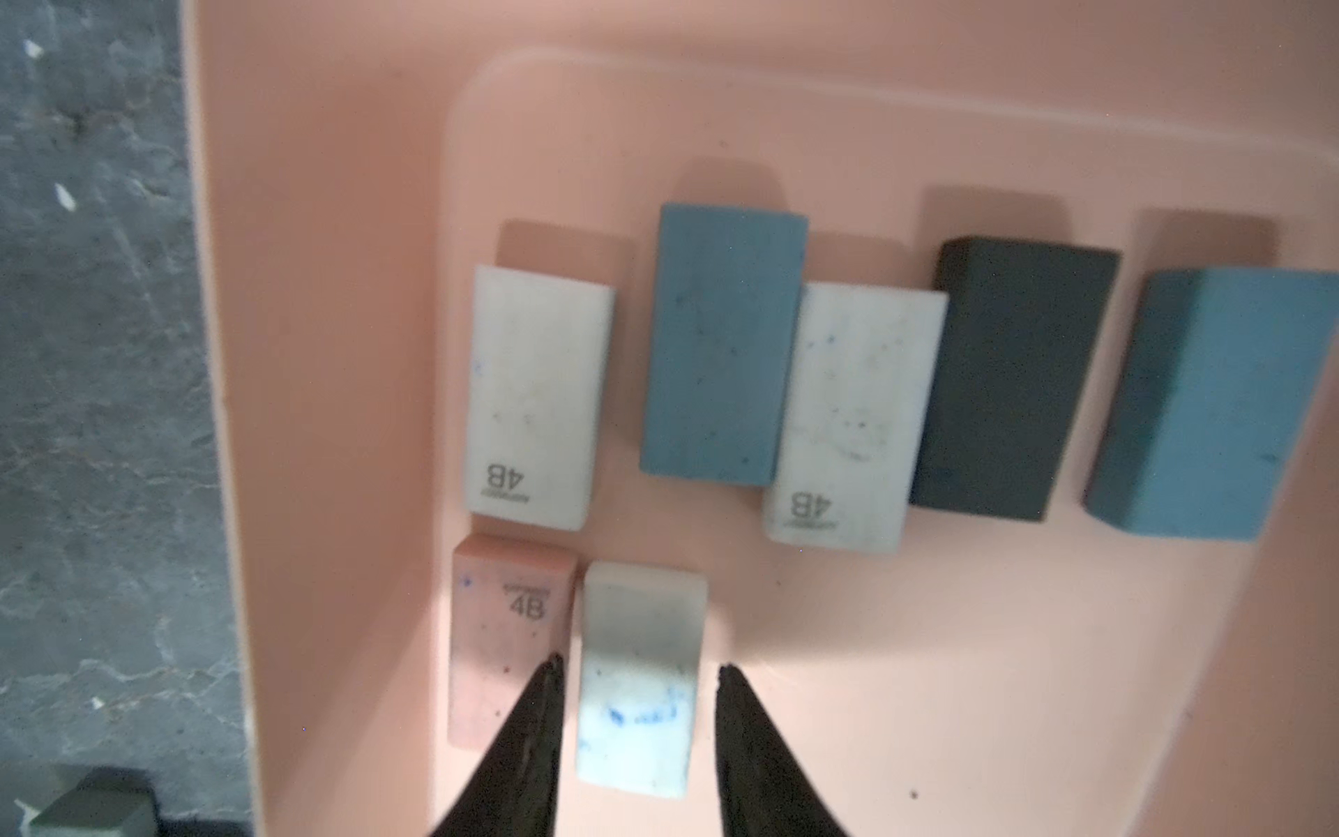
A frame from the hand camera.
Prompt: How long is the white eraser seen at (638, 697) from one end to the other?
Response: 4.7 centimeters

Prompt: Can I get the width of the white eraser seen at (638, 697)?
Response: 2.5 centimeters

Prompt: distance from camera to the white eraser seen at (638, 697)?
Response: 9.8 centimeters

Prompt: If I'm looking through this camera, how far away is the pink eraser seen at (508, 637)?
Response: 9.9 centimeters

